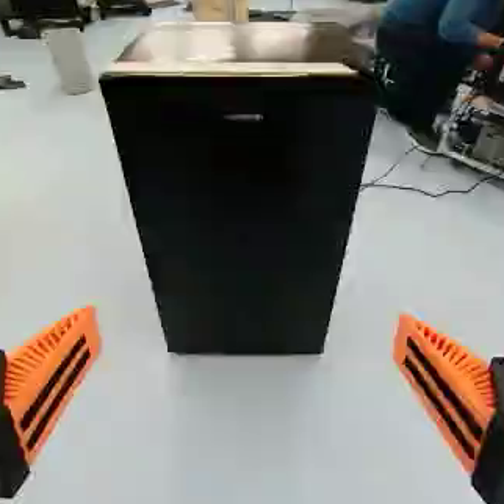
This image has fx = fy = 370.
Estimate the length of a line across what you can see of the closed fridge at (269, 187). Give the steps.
Physical size ≈ 44.3 cm
Opposite edges: (126, 187), (360, 187)
Size in pixels = 360 − 126 = 234 px
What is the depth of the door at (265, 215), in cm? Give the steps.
Physical size ≈ 43.1 cm
Opposite edges: (135, 215), (351, 215)
Size in pixels = 351 − 135 = 216 px
Distance from the camera = focal length × physical size / size in pixels = 370 × 43.1 / 216 = 73.8 cm
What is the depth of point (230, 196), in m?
0.714
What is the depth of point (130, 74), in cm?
59.3
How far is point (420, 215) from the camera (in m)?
1.587
